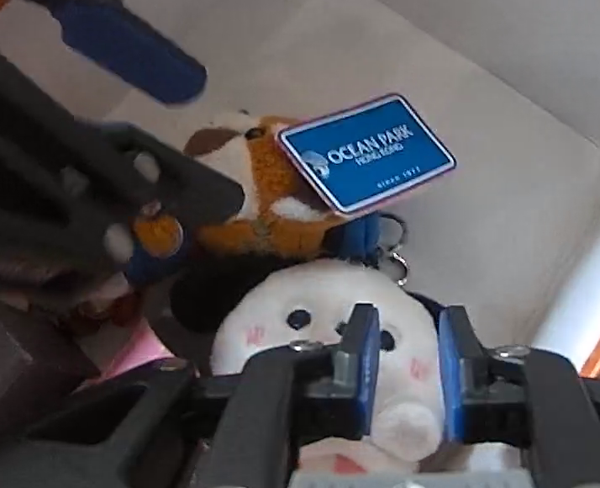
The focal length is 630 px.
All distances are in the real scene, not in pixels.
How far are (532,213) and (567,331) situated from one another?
0.090m

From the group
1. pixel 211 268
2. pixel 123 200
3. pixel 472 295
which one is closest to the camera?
pixel 123 200

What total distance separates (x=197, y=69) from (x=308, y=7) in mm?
131

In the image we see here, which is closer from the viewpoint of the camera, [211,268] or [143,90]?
[143,90]

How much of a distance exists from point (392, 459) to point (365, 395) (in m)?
0.096

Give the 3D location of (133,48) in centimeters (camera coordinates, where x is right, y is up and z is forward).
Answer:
(-5.0, 5.5, 17.2)

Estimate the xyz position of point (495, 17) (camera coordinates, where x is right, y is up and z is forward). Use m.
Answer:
(0.081, 0.095, 0.245)

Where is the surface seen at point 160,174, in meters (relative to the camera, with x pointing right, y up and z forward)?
(-0.034, 0.016, 0.149)

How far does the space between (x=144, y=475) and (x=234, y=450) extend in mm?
11

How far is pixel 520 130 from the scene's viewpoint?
273 millimetres

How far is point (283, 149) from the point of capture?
0.669 ft

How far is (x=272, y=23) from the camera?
0.296 m

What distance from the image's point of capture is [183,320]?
0.704 ft

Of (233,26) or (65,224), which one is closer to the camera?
(65,224)

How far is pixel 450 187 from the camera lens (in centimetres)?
26.9

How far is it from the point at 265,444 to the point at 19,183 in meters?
0.063

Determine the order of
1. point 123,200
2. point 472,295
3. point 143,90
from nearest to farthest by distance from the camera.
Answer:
point 123,200 → point 143,90 → point 472,295

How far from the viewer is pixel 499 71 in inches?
10.80

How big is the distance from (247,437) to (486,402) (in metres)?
0.038

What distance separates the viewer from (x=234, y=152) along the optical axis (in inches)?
8.16

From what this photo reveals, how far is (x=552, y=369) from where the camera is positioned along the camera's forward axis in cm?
9.0

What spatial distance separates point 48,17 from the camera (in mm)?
214
